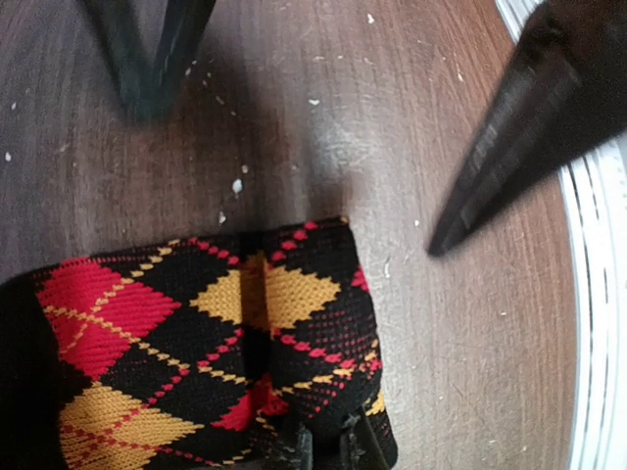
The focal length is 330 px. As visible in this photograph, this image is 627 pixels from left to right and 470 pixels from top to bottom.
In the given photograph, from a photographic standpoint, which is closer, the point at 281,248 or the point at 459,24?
the point at 281,248

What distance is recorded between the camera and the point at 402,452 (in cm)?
11.2

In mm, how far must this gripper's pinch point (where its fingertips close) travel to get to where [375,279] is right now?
50

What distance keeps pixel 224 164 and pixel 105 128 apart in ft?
0.151

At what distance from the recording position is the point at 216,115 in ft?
0.345

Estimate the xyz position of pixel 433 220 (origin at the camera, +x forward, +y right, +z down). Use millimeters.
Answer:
(128, 45, -10)

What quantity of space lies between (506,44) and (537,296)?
0.536ft

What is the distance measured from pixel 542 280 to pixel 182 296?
0.168 m

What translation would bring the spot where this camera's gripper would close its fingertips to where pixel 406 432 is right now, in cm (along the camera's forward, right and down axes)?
(2.1, 3.2, 2.1)

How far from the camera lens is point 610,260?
17.7cm

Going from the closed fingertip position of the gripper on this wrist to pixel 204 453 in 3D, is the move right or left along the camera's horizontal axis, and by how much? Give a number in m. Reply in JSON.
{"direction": "left", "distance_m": 0.037}

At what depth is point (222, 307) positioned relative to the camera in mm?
89

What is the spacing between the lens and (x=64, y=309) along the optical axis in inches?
2.81

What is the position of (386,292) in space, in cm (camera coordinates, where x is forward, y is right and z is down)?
(11.7, 2.3, 1.7)

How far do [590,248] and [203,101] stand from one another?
0.234m

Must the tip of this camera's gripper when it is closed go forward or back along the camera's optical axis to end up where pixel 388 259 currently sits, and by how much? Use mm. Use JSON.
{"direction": "forward", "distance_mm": 26}

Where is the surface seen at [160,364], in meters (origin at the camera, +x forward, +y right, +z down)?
(0.080, -0.045, 0.033)

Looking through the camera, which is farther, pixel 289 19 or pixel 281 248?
pixel 289 19

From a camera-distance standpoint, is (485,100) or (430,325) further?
(485,100)

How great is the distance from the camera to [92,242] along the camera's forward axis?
88mm

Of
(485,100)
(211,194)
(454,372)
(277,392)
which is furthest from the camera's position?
(485,100)

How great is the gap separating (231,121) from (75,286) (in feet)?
0.241

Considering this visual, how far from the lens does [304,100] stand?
11.6cm

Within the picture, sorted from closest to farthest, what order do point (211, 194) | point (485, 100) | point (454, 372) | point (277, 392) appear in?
1. point (277, 392)
2. point (211, 194)
3. point (454, 372)
4. point (485, 100)

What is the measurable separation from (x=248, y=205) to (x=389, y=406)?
8.9cm

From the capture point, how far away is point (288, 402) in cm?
7.7

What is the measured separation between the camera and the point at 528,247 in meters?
0.147
